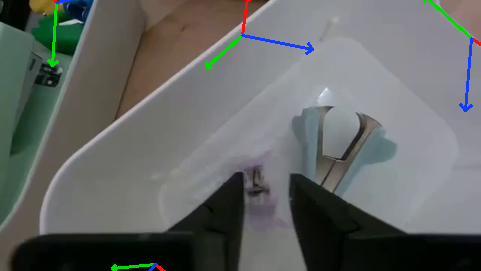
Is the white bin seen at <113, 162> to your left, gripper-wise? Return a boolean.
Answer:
true
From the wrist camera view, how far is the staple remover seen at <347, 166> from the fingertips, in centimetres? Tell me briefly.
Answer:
About 5.3 cm from the staple remover seen at <347, 166>.
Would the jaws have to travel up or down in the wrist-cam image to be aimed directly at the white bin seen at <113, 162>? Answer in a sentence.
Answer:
That's a move up.
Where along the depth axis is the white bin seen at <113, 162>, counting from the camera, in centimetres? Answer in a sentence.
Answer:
The depth is 8.9 cm.
